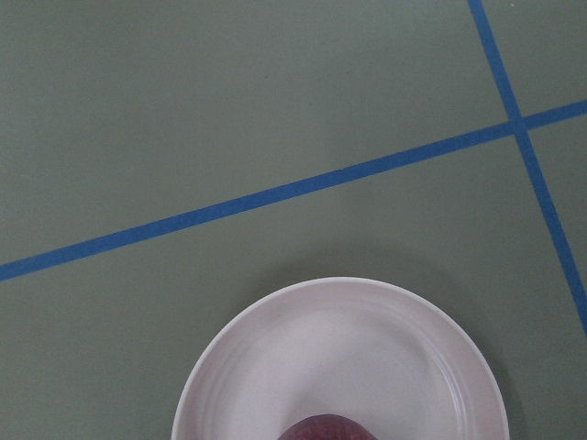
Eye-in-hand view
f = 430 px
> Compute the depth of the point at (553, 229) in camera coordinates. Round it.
Approx. 0.30 m.
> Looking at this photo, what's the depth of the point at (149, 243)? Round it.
Approx. 0.28 m.
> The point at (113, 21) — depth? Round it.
Approx. 0.30 m.
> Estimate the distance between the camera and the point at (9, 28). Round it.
Approx. 0.29 m.
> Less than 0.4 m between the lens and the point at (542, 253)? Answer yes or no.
Yes.
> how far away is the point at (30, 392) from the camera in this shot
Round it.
Approx. 0.27 m.
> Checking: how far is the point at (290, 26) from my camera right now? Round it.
Approx. 0.30 m.
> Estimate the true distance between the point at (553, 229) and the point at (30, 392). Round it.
Approx. 0.36 m.
